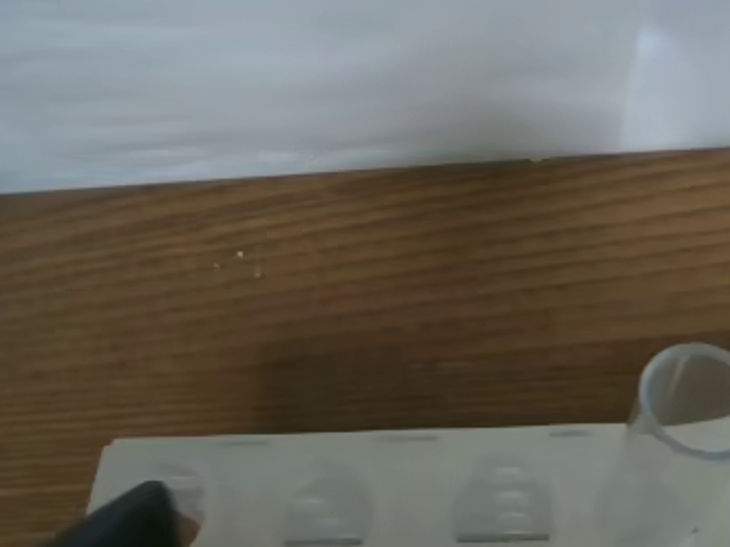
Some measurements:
Prompt: does the spot at <166, 534> exceed 42 millimeters in distance from the camera
(A) No (B) Yes
Response: B

Prompt: Depth-wise, which is further back, the spot at <186, 281> or the spot at <647, 347>?
(A) the spot at <647, 347> (B) the spot at <186, 281>
Response: B

Prompt: The spot at <62, 47> — depth?
(A) 490 millimeters (B) 255 millimeters
Response: B

Prompt: Give me the depth of the spot at <62, 73>.
(A) 1281 millimeters (B) 583 millimeters (C) 266 millimeters (D) 121 millimeters
Response: C

Prompt: Is the spot at <686, 153> less than 140 millimeters out from the lens?
(A) Yes (B) No
Response: B

Prompt: If I drew a straight line from the spot at <686, 153> to the spot at <62, 47>, how long would it be?
(A) 365 millimeters (B) 231 millimeters
Response: B

